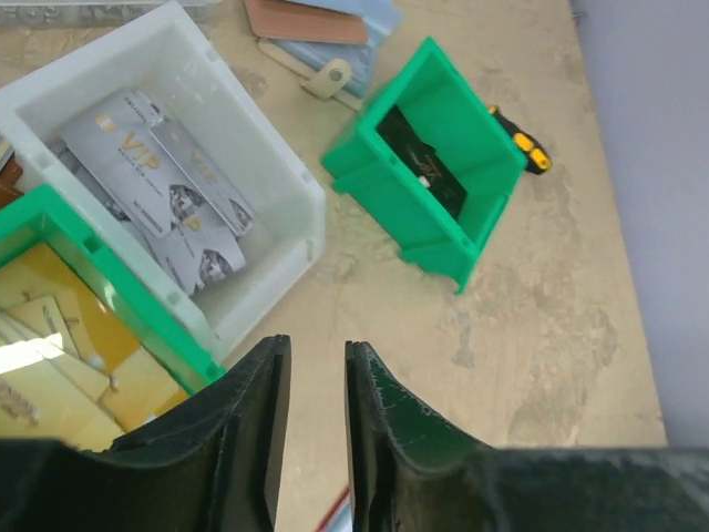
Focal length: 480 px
<question>Find the distance between the spot at pixel column 595, row 334 and the camera.
(1) 1226 millimeters (2) 603 millimeters</question>
<answer>(2)</answer>
<question>i need the depth for the white bin @ column 291, row 205
(1) 584 millimeters (2) 318 millimeters</question>
<answer>(2)</answer>
<question>What distance separates the green bin @ column 131, row 294 from the spot at pixel column 609, row 280?
(1) 991 millimeters (2) 224 millimeters (3) 603 millimeters (4) 367 millimeters</question>
<answer>(3)</answer>
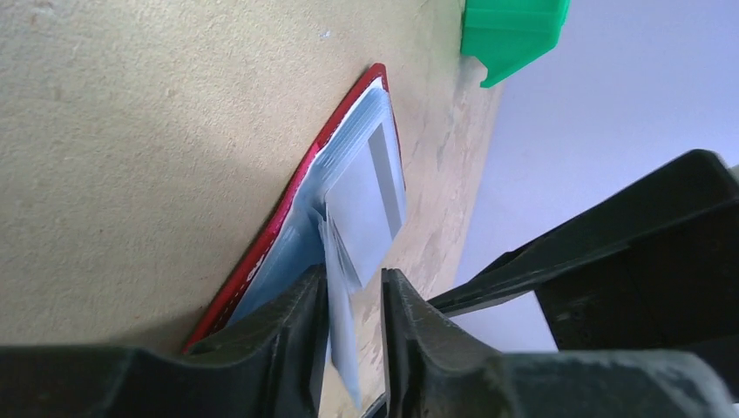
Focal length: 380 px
<question>Find the distance between the spot at pixel column 335, row 317 and the camera.
(1) 99 millimeters (2) 67 millimeters (3) 147 millimeters</question>
<answer>(3)</answer>
<question>i need the depth for the spot at pixel column 105, row 117
(1) 79 millimeters (2) 48 millimeters</question>
<answer>(1)</answer>
<question>What distance separates the spot at pixel column 437, row 123 from the spot at pixel column 570, row 185?
(1) 461 millimeters (2) 698 millimeters</question>
<answer>(1)</answer>
